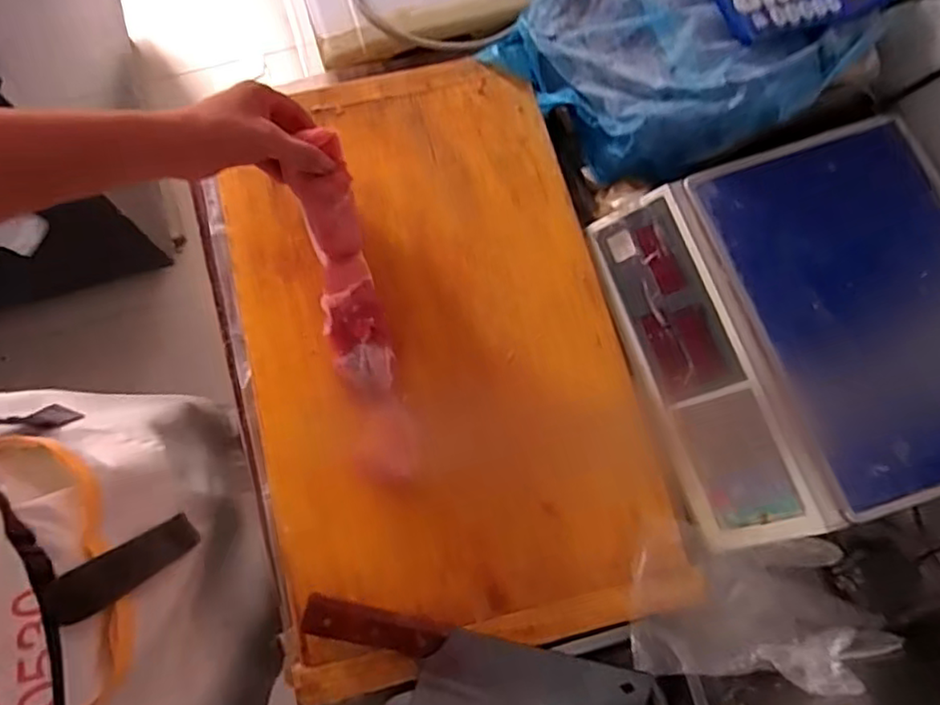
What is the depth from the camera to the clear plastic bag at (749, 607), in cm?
55.0
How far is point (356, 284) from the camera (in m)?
0.59
